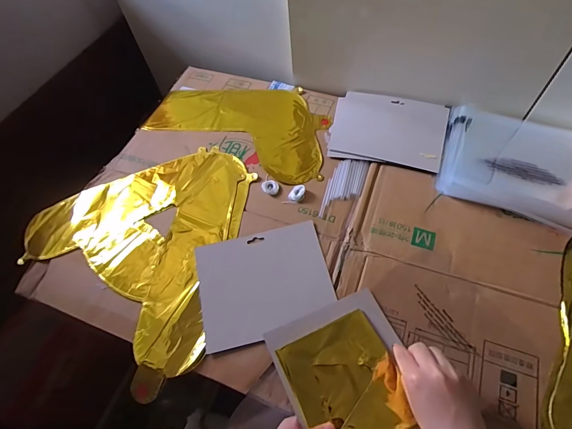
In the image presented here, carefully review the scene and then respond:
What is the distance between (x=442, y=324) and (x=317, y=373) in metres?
0.189

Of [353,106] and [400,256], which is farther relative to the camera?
[353,106]

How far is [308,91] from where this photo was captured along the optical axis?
74.7 cm

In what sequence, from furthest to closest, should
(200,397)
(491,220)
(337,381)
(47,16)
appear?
(200,397) > (47,16) > (491,220) > (337,381)

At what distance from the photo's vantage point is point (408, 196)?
0.585 meters

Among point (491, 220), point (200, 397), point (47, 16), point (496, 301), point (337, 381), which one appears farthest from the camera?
point (200, 397)

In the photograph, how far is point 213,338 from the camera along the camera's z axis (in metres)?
0.488

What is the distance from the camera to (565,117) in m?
0.634

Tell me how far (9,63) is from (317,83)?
0.808 meters

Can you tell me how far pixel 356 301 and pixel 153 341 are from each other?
298 mm

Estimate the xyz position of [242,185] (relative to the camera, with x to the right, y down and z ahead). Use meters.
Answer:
(-0.078, -0.053, 0.622)

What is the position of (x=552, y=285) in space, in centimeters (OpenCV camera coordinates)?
(38.1, 10.2, 49.2)

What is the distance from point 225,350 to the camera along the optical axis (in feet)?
1.571

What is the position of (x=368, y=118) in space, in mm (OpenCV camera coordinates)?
(166, -192, 688)

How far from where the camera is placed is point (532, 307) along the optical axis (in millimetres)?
479

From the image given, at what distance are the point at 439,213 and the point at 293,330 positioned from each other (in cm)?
30.4

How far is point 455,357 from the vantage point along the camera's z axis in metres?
0.457

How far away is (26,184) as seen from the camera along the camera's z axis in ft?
3.206

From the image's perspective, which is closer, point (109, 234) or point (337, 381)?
point (337, 381)

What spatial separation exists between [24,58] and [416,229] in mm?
1075

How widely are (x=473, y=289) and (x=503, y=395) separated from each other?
13.6 cm

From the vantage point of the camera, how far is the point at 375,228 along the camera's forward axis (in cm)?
55.9

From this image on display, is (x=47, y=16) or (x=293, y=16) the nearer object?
(x=293, y=16)
